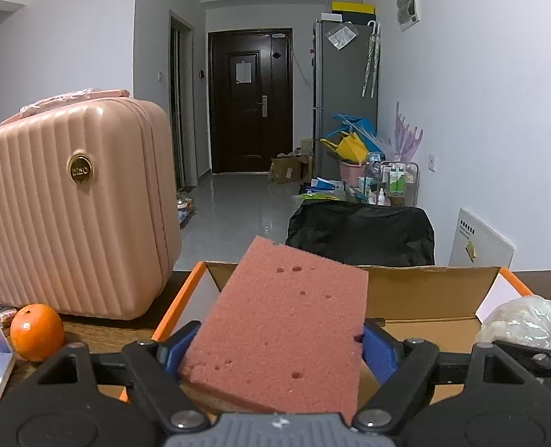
Say which is nearer to the lens: the pink ribbed suitcase at x=61, y=218 or the pink sponge at x=284, y=329. Answer in a sentence.
Depth-wise, of the pink ribbed suitcase at x=61, y=218 and the pink sponge at x=284, y=329, the nearer is the pink sponge.
Of the two, point x=428, y=320 and point x=203, y=388, which is closest to the camera? Answer in a sentence.
Of the two, point x=428, y=320 and point x=203, y=388, the one nearest the camera is point x=203, y=388.
Give me the difference in range between point x=281, y=182 and the open cardboard box at x=425, y=286, the first being farther. Answer in a sentence.
From the camera, point x=281, y=182 is more distant than the open cardboard box at x=425, y=286 by 150.8 inches.
distance camera point x=439, y=131
Tell me briefly.
The z-distance from the camera to point x=439, y=131 is 58.4 inches.
Looking at this photo, what's the depth of point x=213, y=46? Answer in a sentence.
The estimated depth of point x=213, y=46 from the camera is 160.6 inches.
What is the true 3D distance from the pink sponge at x=284, y=329 to the open cardboard box at x=425, y=286? Answer in a sentence.
The estimated distance from the open cardboard box at x=425, y=286 to the pink sponge at x=284, y=329 is 9.2 inches.
Find the depth of point x=114, y=279. Tell me briefly.
The range from the camera to point x=114, y=279 is 11.4 inches.
